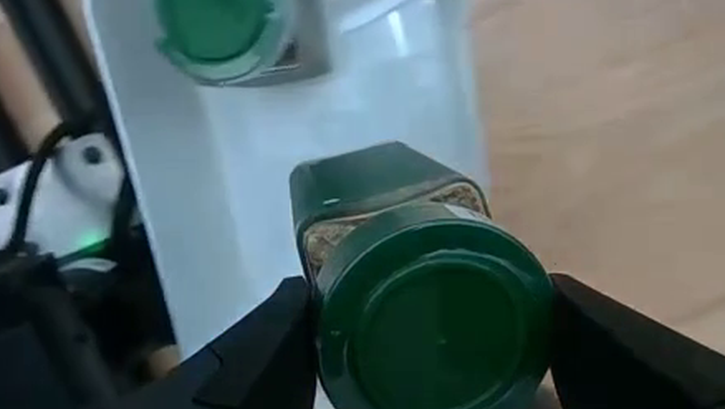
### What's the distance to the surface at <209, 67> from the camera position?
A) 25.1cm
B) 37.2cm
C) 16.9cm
C)

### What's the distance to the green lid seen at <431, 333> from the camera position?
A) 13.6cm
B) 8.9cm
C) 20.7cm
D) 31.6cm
B)

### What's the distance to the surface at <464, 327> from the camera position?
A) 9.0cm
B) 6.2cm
A)

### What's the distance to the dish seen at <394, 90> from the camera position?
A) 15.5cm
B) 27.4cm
B)

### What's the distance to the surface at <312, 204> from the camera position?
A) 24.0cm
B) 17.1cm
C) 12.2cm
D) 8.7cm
C)

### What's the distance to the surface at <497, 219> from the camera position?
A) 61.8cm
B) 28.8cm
B)

